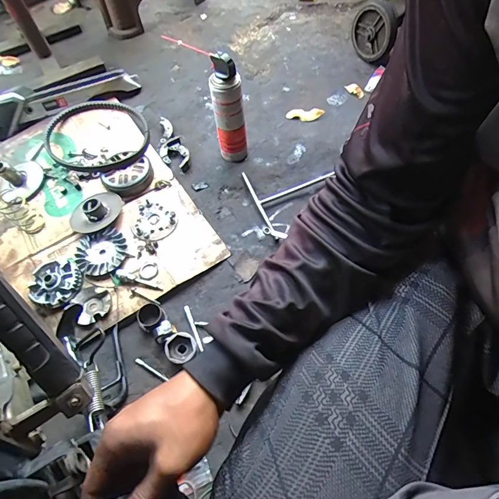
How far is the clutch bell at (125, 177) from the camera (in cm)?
85.0
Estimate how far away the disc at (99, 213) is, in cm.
80.8
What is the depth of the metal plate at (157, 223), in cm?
79.5
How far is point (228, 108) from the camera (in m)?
0.77
